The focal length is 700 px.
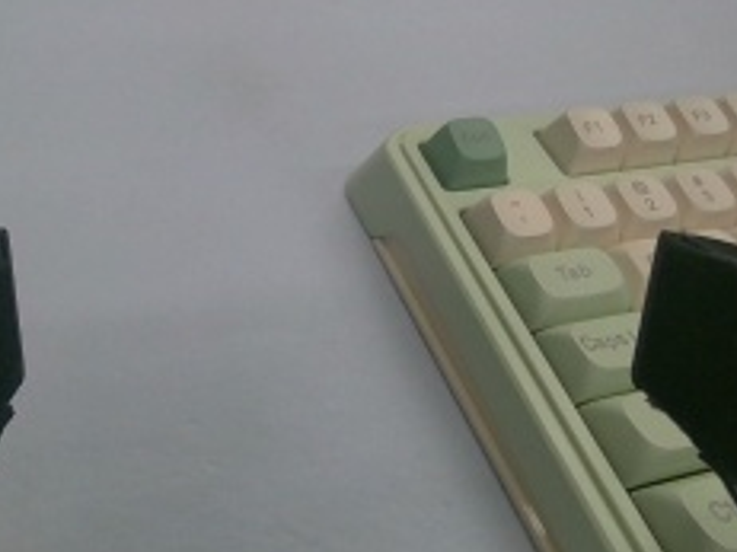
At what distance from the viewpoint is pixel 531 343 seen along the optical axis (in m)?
0.162

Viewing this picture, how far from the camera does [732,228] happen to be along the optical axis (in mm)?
196

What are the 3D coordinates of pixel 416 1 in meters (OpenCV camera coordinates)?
(0.022, -0.131, 0.332)

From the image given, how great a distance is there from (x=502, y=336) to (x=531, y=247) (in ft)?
0.085

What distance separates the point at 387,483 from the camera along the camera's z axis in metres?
0.159

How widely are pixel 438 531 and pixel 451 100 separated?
0.174 m

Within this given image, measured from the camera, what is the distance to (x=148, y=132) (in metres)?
0.229

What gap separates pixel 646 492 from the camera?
0.142 meters

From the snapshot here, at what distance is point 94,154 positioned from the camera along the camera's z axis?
21.5 cm

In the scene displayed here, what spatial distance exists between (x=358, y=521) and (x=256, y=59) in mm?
190

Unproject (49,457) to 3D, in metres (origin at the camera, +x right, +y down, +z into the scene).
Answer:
(-0.070, 0.040, 0.144)

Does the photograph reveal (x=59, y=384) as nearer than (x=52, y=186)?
Yes

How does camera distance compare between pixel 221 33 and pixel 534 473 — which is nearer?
pixel 534 473

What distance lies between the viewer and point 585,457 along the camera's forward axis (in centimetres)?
14.7

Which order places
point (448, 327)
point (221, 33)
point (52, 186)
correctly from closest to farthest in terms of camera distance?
1. point (448, 327)
2. point (52, 186)
3. point (221, 33)

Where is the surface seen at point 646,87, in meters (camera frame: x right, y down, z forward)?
(0.114, -0.079, 0.309)

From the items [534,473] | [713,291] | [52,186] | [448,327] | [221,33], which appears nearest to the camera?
[713,291]

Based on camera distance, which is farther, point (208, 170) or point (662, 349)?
point (208, 170)

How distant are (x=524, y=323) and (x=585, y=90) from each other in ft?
0.544

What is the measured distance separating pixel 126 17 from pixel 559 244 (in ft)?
0.675

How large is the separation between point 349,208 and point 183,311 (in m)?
0.067

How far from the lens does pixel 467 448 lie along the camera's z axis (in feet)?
0.558

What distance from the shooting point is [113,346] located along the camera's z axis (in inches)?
6.60
